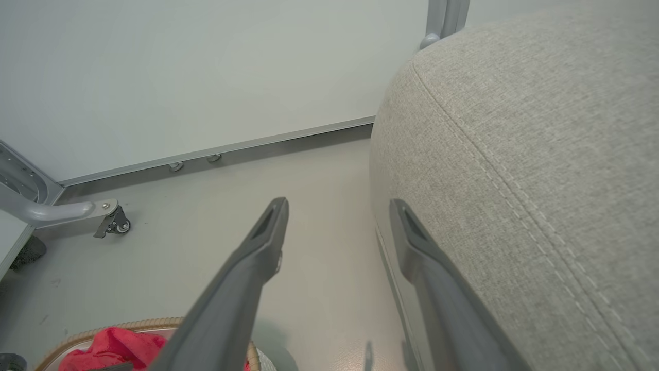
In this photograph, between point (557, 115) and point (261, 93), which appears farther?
point (261, 93)

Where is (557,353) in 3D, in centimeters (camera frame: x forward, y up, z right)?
(9.7, -6.9, 9.4)

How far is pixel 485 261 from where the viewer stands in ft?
0.44

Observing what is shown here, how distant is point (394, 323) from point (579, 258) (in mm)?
338

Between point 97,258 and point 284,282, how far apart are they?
45.9 cm

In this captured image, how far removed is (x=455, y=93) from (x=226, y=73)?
17.76 inches

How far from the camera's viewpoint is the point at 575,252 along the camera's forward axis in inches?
4.08

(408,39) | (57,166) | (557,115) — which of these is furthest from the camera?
(57,166)

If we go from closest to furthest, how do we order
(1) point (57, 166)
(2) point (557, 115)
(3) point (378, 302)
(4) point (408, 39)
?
(2) point (557, 115) → (3) point (378, 302) → (4) point (408, 39) → (1) point (57, 166)

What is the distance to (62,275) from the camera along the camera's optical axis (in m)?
0.54

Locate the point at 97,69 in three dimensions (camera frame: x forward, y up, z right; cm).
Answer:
(44.9, 21.6, -43.3)

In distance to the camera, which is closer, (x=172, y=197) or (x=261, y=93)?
(x=261, y=93)

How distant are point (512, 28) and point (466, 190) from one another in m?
0.16

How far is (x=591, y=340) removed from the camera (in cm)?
9.0

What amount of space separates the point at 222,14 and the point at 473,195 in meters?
0.48

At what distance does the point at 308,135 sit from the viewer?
0.62 meters

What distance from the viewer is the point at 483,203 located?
0.462ft

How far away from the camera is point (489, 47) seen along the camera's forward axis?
0.20 meters

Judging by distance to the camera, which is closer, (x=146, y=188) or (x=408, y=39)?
(x=408, y=39)

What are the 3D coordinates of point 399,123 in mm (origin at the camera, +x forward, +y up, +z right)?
(229, 56, 64)

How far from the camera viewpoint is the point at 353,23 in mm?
453

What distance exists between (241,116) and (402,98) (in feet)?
1.40

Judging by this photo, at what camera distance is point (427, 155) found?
0.610ft
